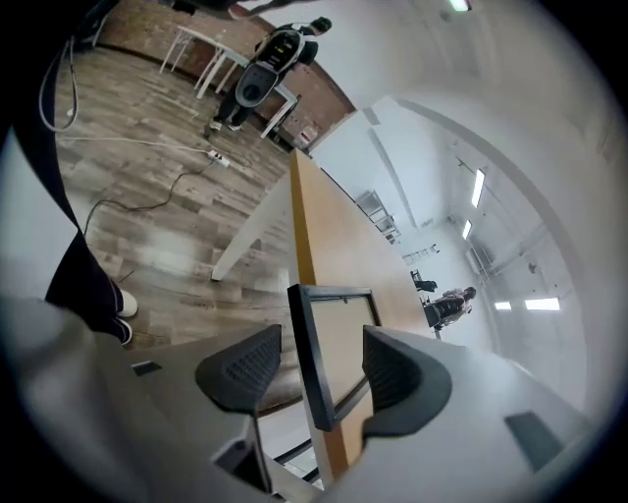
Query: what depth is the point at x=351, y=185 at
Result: Around 381 cm.
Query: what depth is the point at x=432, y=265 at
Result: Around 528 cm.
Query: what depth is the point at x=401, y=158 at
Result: Around 302 cm.
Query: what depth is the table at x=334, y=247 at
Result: Around 26 cm.
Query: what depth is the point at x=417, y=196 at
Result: Around 414 cm.
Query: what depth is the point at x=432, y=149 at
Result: Around 272 cm.
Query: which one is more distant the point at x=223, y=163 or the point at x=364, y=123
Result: Looks like the point at x=364, y=123.
